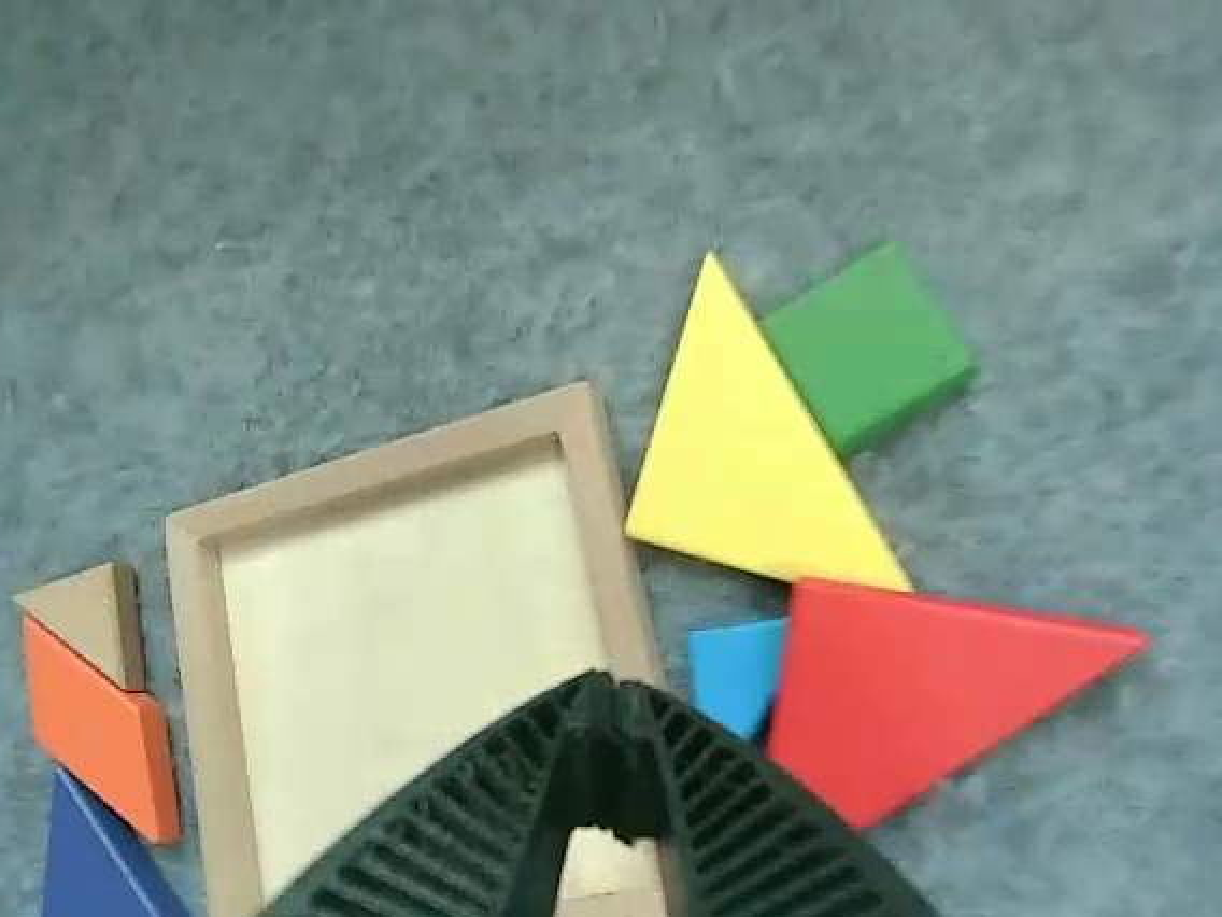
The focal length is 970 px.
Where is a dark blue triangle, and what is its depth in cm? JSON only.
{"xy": [110, 909], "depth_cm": 23.9}
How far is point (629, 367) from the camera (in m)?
0.23
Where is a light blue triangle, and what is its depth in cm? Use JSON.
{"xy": [736, 657], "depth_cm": 20.6}
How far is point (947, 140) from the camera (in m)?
0.22
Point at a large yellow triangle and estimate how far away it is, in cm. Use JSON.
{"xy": [747, 489], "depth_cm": 21.1}
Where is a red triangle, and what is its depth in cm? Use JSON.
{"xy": [904, 683], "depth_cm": 18.9}
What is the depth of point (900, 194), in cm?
22.2
